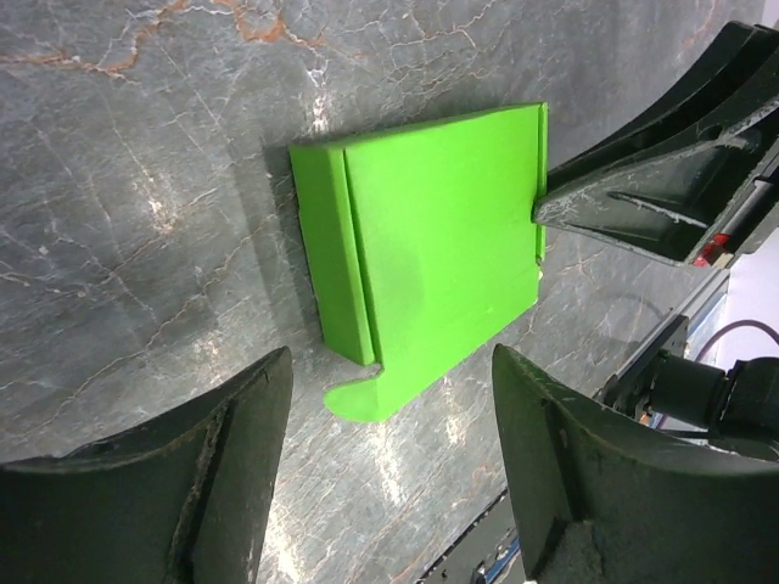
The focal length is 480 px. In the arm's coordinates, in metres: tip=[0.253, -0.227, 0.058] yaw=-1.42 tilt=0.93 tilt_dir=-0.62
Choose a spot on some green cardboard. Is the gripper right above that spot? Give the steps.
Green cardboard: at (422, 242)
Where the gripper would land: (301, 320)
Gap right in the image ≈ 0.037 m
Gap up in the image ≈ 0.030 m
Image right, in the arm's axes = (cos(yaw), sin(yaw)) = (cos(-1.42), sin(-1.42)) = (0.150, -0.989)
Image up, in the arm's axes = (-sin(yaw), cos(yaw)) = (0.989, 0.150)
Move = gap right · image right + gap up · image up = 0.037 · (0.150, -0.989) + 0.030 · (0.989, 0.150) = (0.035, -0.032) m
New position = tip + move = (0.253, -0.227) + (0.035, -0.032) = (0.288, -0.259) m
Length of the move = √(0.035² + (-0.032)²) = 0.047 m
Lined up (within 0.02 m)? 0.047 ≥ 0.02, so no
